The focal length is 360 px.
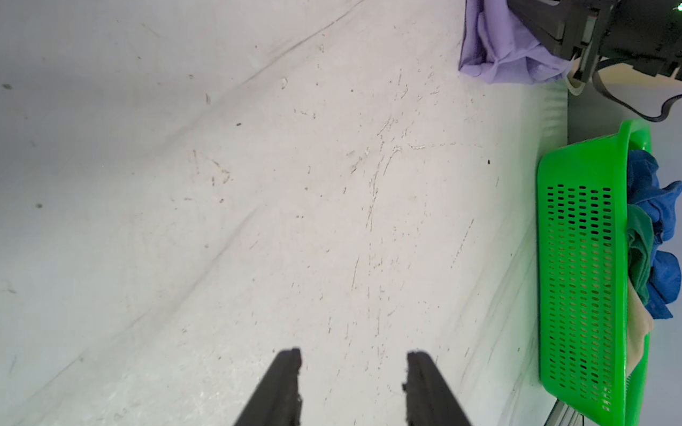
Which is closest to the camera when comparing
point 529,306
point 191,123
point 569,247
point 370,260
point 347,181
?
point 191,123

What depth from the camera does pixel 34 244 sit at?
12.4cm

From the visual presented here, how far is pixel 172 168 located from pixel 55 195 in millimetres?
38

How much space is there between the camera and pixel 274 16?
171mm

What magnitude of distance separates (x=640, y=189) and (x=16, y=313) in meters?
0.60

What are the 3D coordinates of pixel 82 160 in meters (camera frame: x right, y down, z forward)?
(-0.090, -0.018, 0.129)

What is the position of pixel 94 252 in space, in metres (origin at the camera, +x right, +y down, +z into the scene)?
(-0.088, 0.012, 0.136)

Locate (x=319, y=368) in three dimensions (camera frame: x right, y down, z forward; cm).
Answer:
(-1.2, 8.1, 21.8)

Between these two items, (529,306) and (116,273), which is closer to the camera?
(116,273)

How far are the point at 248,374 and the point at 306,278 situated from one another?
0.05 metres

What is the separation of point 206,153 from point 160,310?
0.204ft

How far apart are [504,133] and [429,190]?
150 mm

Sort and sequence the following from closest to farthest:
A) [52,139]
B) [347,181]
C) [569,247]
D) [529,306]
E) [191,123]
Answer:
[52,139] → [191,123] → [347,181] → [569,247] → [529,306]

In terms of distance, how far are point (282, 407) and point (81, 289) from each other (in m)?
0.10

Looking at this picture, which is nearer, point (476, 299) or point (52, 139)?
point (52, 139)

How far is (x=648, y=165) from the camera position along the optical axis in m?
0.46

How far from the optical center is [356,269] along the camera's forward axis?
231mm

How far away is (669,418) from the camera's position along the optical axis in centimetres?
58.7

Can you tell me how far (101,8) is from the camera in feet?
0.41

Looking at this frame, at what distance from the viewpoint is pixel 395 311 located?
0.864ft

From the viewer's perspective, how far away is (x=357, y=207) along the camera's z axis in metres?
0.23

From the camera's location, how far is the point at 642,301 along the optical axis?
1.284ft

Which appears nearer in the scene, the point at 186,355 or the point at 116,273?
the point at 116,273
